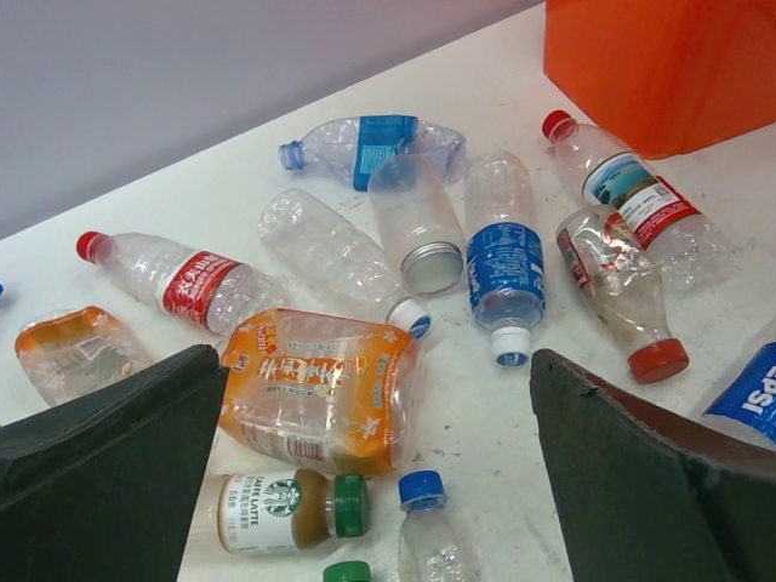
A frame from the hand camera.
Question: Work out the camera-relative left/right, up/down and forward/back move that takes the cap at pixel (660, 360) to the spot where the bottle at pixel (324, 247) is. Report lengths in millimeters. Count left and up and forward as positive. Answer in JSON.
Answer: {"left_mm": 255, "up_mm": 90, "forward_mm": 89}

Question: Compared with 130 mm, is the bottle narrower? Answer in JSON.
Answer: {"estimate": true}

